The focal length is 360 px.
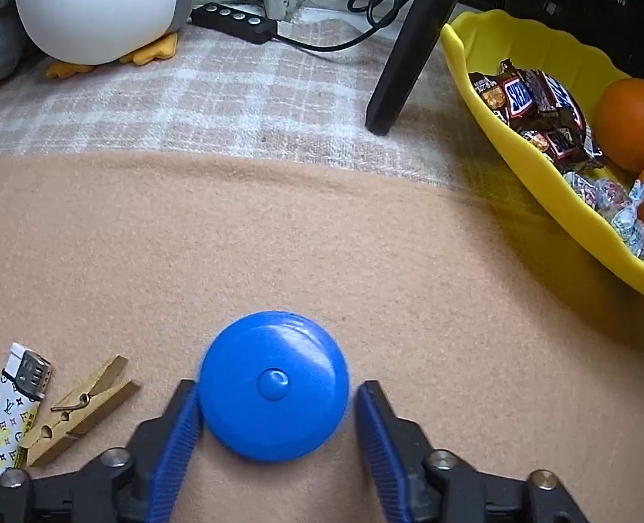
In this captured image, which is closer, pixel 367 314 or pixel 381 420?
pixel 381 420

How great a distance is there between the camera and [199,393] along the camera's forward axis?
10.6 cm

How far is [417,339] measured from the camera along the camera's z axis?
13.4cm

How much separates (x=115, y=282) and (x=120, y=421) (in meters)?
0.06

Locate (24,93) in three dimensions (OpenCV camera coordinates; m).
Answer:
(-0.216, -0.137, 0.183)

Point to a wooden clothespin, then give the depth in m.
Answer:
[83,409], 0.098 m

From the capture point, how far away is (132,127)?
0.17 m

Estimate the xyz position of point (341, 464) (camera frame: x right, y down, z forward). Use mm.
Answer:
(8, 70, 112)

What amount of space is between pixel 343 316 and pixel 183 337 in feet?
0.20

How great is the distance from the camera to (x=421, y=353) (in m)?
0.13

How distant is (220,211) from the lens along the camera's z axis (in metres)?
0.15

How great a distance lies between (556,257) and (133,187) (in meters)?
0.21

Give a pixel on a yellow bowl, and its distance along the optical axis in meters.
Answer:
(540,169), 0.119 meters

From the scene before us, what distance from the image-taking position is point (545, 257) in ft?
0.52

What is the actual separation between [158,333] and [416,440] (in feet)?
0.32

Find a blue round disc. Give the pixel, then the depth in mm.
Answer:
(274, 394), 104 mm

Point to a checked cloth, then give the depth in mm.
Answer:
(217,110), 176 mm

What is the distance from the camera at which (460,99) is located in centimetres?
20.4

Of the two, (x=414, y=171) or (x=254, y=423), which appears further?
(x=414, y=171)

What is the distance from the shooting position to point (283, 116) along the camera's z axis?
17.8 centimetres

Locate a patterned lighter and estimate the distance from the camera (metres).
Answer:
(9, 418), 0.091 metres

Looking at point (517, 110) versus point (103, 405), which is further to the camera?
point (517, 110)
